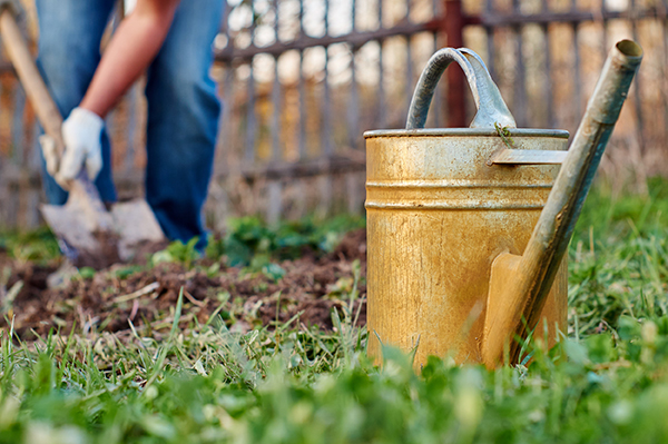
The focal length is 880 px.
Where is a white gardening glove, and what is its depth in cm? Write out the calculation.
Location: (80, 146)
Opposite edges: (66, 185), (88, 110)
Span in the image = sqrt((88 - 66)**2 + (185 - 110)**2) = 78 px
True span ~ 15.9 cm
Distance = focal length * true span / span in the image = 880 * 15.9 / 78 = 179.4 cm
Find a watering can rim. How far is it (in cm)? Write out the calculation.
Location: (467, 132)
Opposite edges: (364, 132), (567, 132)
Span in the image = 567 - 364 = 203 px
True span ~ 21.6 cm
Distance = focal length * true span / span in the image = 880 * 21.6 / 203 = 93.6 cm
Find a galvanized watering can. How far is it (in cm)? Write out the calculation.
Location: (478, 218)
Opposite edges: (409, 349), (622, 40)
Span in the image = sqrt((622 - 409)**2 + (349 - 40)**2) = 375 px
True span ~ 40.3 cm
Distance = focal length * true span / span in the image = 880 * 40.3 / 375 = 94.6 cm
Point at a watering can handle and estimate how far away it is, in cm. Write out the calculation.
Location: (475, 82)
Opposite edges: (418, 80), (507, 106)
Span in the image = sqrt((507 - 418)**2 + (106 - 80)**2) = 93 px
True span ~ 10.2 cm
Distance = focal length * true span / span in the image = 880 * 10.2 / 93 = 96.5 cm
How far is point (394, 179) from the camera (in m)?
0.958
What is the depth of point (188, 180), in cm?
193.1
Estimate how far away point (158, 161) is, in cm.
193.4
